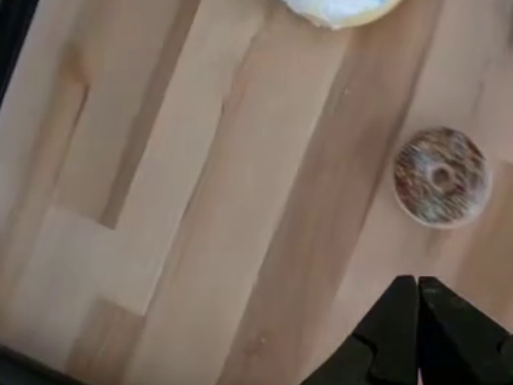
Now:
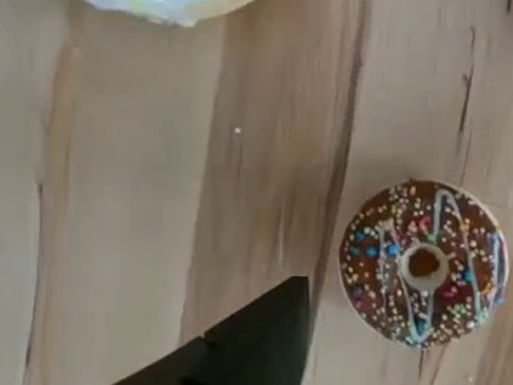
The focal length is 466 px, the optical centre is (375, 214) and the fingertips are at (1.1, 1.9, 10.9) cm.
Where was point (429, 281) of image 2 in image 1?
[443, 181]
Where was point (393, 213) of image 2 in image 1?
[430, 139]
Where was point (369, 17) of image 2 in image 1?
[431, 43]
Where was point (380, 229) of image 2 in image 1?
[421, 146]
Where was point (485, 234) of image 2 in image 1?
[479, 159]
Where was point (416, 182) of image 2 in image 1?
[444, 127]
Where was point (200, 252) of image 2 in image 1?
[309, 158]
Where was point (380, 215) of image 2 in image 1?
[423, 138]
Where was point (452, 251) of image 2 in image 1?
[458, 166]
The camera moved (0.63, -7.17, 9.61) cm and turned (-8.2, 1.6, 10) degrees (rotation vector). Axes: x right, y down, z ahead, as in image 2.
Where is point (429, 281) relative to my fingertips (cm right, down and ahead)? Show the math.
In image 1: (443, 181)
Lens distortion: small
Without the rotation = (443, 181) rotated by (8.2, -1.6, -10) degrees = (418, 103)
Shift in y = 103 - 281 = -178 px
Pixels from centre = 103 - 214 = -111 px
Depth = (focal length × move down - pixels from centre × move ahead) / shift = (466 × (-7.17) - (-111) × 9.61) / (-178) = (-3341.22 - (-1066.71)) / (-178) = -2274.51 / (-178) = 12.8 cm
Right of the camera = (x - centre x) × depth / focal length = (429 - 375) × 12.8 / 466 = 1.5 cm
Down from the camera = (y - centre y) × depth / focal length = (281 - 214) × 12.8 / 466 = 1.8 cm
Offset = (right, down, depth) - fingertips = (1.5, 1.8, 12.8) - (1.1, 1.9, 10.9) = (0.4, -0.1, 1.9) cm
Would the fingertips close on that exact spot? no
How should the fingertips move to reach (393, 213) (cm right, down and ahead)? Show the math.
In image 1: (430, 139)
Lens distortion: small
Without the rotation = (430, 139) rotated by (8.2, -1.6, -10) degrees = (398, 61)
Shift in y = 61 - 213 = -152 px
Pixels from centre = 61 - 214 = -153 px
Depth = (focal length × move down - pixels from centre × move ahead) / shift = (466 × (-7.17) - (-153) × 9.61) / (-152) = (-3341.22 - (-1470.33)) / (-152) = -1870.89 / (-152) = 12.3 cm
Right of the camera = (x - centre x) × depth / focal length = (393 - 375) × 12.3 / 466 = 0.5 cm
Down from the camera = (y - centre y) × depth / focal length = (213 - 214) × 12.3 / 466 = 0.0 cm
Offset = (right, down, depth) - fingertips = (0.5, 0.0, 12.3) - (1.1, 1.9, 10.9) = (-0.6, -1.9, 1.4) cm
Would the fingertips close on that exact spot? no
